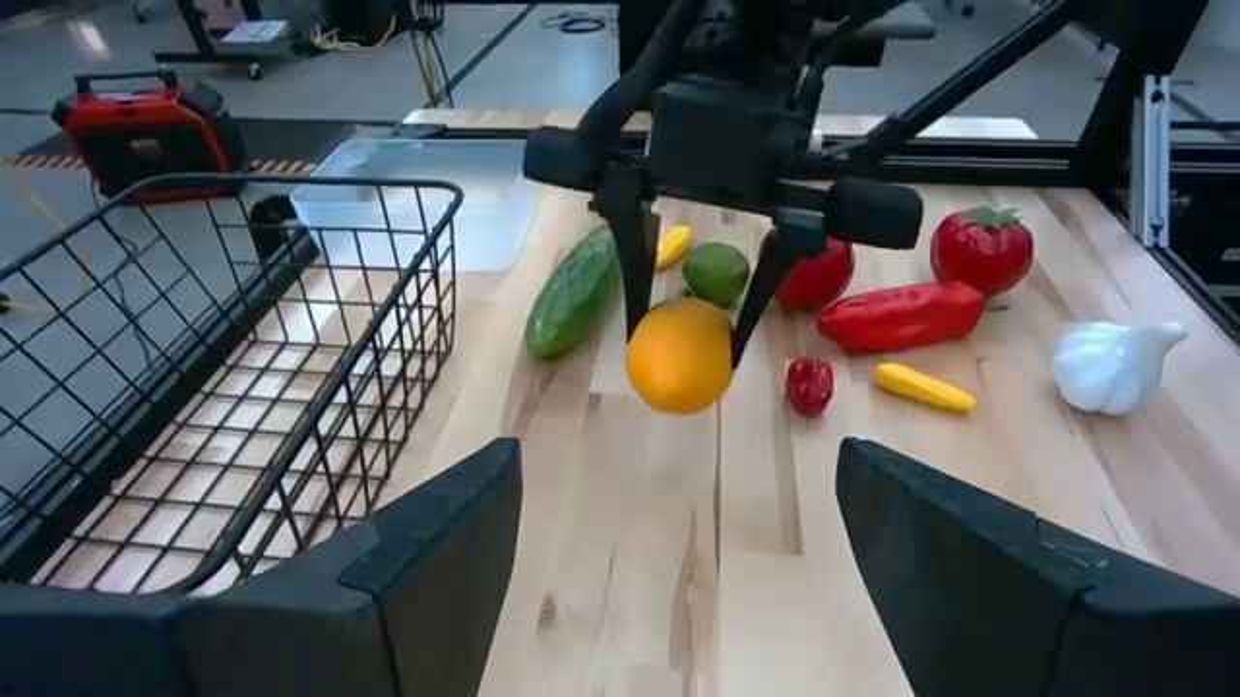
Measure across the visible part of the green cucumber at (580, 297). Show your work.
Actual size ~ 4.8 cm
Opposite edges: (546, 279), (605, 310)
Size in the image = sqrt((605 - 546)**2 + (310 - 279)**2) = 67 px
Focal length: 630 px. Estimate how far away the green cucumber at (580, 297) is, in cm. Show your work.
Distance from the camera = focal length * actual size / size in the image = 630 * 4.8 / 67 = 45.1 cm
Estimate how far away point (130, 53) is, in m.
3.884
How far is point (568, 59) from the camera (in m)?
3.676
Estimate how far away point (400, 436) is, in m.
0.400
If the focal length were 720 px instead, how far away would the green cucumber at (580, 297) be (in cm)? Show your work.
Distance from the camera = focal length * actual size / size in the image = 720 * 4.8 / 67 = 51.6 cm
